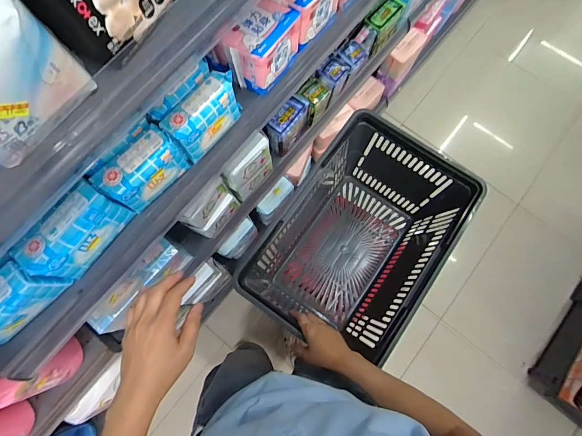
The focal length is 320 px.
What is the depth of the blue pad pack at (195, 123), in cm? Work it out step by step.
Endpoints: (168, 133), (230, 71)
Physical span ≈ 13.1 cm
Apparent span = √((230 - 168)² + (133 - 71)²) = 88 px
Depth = focal length · physical span / apparent span = 320 · 13.1 / 88 = 47.6 cm
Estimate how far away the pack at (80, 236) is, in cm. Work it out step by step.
Endpoints: (28, 275), (107, 197)
Physical span ≈ 15.2 cm
Apparent span = √((107 - 28)² + (275 - 197)²) = 111 px
Depth = focal length · physical span / apparent span = 320 · 15.2 / 111 = 43.8 cm
